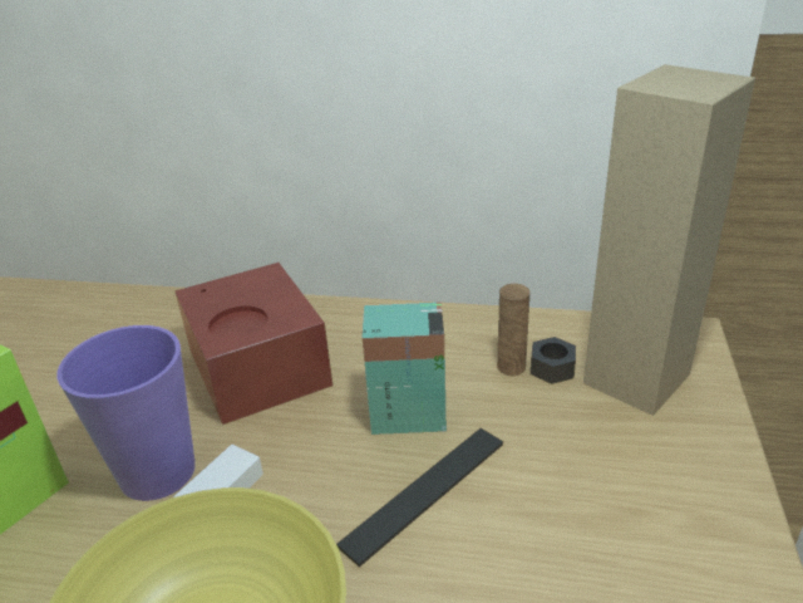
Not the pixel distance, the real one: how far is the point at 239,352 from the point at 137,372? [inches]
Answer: 3.1
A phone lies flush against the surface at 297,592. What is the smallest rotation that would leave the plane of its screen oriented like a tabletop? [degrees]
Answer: 39
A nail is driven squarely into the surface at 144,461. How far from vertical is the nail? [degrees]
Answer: 84
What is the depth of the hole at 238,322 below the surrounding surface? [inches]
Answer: 0.2
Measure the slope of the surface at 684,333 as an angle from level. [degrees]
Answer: 90
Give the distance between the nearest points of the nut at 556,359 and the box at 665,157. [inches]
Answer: 0.4
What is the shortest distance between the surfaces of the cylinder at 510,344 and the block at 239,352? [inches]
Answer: 5.9
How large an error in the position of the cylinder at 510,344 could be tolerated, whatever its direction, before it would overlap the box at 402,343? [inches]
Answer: 2.4
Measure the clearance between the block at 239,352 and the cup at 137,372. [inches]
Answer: 1.1
